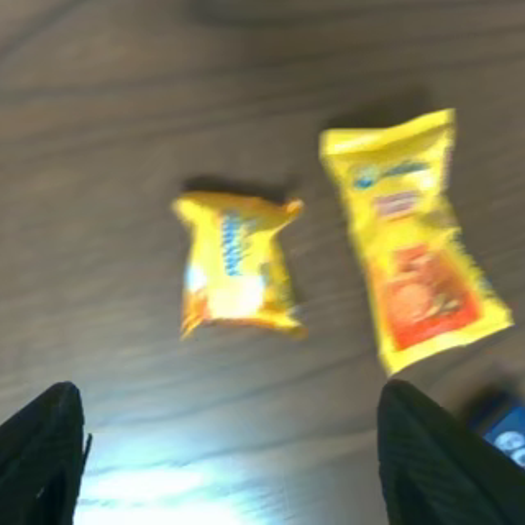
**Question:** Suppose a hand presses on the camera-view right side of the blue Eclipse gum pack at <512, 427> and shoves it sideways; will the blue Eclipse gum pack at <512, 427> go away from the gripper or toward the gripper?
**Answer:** Toward the gripper.

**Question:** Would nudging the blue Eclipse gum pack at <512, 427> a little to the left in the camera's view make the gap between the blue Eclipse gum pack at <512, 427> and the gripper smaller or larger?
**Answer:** Smaller.

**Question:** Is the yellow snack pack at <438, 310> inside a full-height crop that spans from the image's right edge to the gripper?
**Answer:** Yes.

